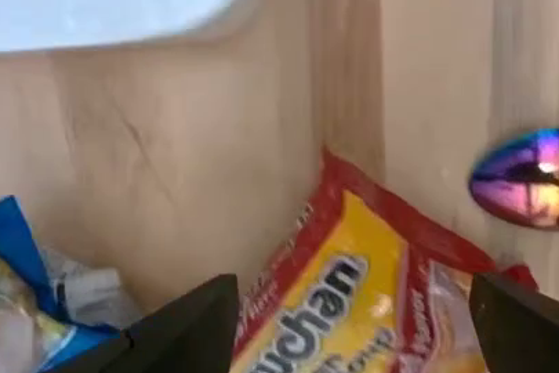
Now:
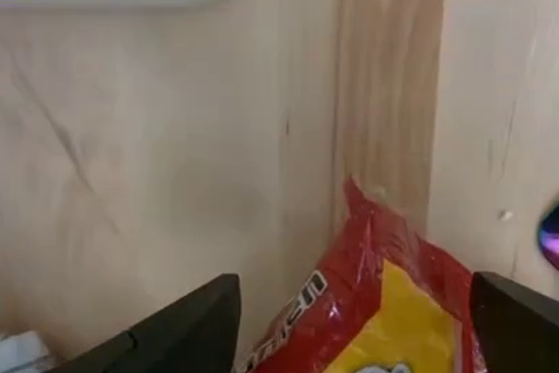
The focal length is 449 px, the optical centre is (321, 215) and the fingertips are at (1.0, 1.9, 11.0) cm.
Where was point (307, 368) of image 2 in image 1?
[298, 261]
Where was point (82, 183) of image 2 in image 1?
[146, 162]
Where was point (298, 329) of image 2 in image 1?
[297, 240]
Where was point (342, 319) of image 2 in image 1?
[319, 227]
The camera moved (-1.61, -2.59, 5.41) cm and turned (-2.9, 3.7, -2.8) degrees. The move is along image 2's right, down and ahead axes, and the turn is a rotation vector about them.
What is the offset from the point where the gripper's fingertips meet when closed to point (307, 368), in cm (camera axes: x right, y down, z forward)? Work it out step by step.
Same point in image 1: (298, 261)
Lens distortion: small
With the camera's turn undone = (298, 261) rotated by (2.9, -3.7, 2.8) degrees = (267, 236)
Parallax in y = 236 - 368 = -132 px
Pixels from centre = 236 - 215 = 21 px
Depth = (focal length * move down - pixels from centre * move ahead) / parallax = (449 * (-2.59) - 21 * 5.41) / (-132) = (-1162.91 - 113.61) / (-132) = -1276.52 / (-132) = 9.7 cm
Right of the camera = (x - centre x) * depth / focal length = (307 - 321) * 9.7 / 449 = -0.3 cm
Down from the camera = (y - centre y) * depth / focal length = (368 - 215) * 9.7 / 449 = 3.3 cm
Offset = (right, down, depth) - fingertips = (-0.3, 3.3, 9.7) - (1.0, 1.9, 11.0) = (-1.3, 1.4, -1.3) cm
Between the fingers? yes
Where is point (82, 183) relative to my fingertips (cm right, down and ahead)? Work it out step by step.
Same point in image 1: (146, 162)
Lens distortion: small
With the camera's turn undone = (146, 162) rotated by (2.9, -3.7, 2.8) degrees = (114, 127)
Parallax in y = 127 - 183 = -56 px
Pixels from centre = 127 - 215 = -88 px
Depth = (focal length * move down - pixels from centre * move ahead) / parallax = (449 * (-2.59) - (-88) * 5.41) / (-56) = (-1162.91 - (-476.08)) / (-56) = -686.83 / (-56) = 12.3 cm
Right of the camera = (x - centre x) * depth / focal length = (82 - 321) * 12.3 / 449 = -6.5 cm
Down from the camera = (y - centre y) * depth / focal length = (183 - 215) * 12.3 / 449 = -0.9 cm
Offset = (right, down, depth) - fingertips = (-6.5, -0.9, 12.3) - (1.0, 1.9, 11.0) = (-7.5, -2.8, 1.3) cm
Between the fingers? no
